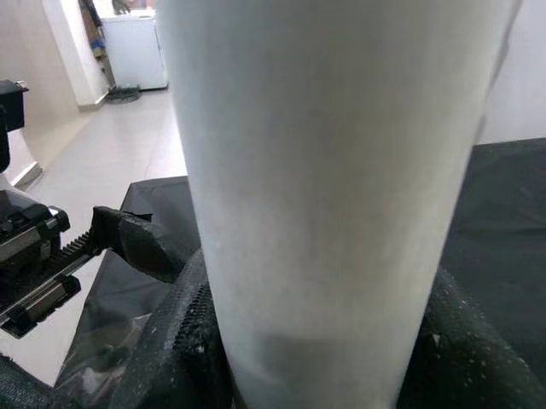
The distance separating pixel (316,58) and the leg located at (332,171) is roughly 1.4 centimetres.
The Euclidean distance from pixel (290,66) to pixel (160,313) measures 5.0 centimetres.
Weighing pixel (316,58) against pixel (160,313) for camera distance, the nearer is pixel (316,58).
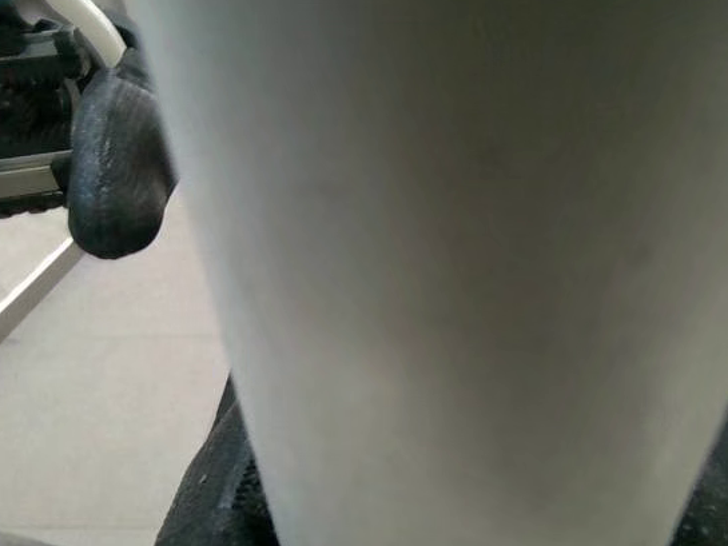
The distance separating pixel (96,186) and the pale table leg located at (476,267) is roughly 9.2 centimetres.
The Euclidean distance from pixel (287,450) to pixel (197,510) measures 1.3 centimetres.
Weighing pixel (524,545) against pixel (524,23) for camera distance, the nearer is pixel (524,23).
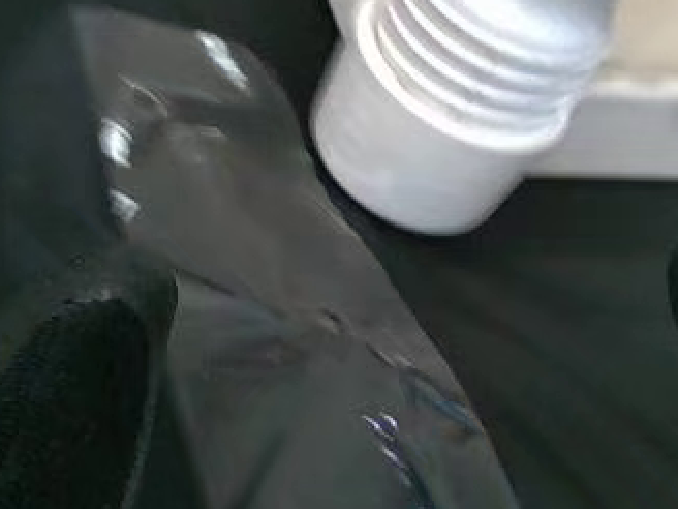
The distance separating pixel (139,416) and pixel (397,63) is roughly 11.3 centimetres.
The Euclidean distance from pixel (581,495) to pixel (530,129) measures 8.4 centimetres.
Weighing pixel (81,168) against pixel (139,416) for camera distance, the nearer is pixel (139,416).
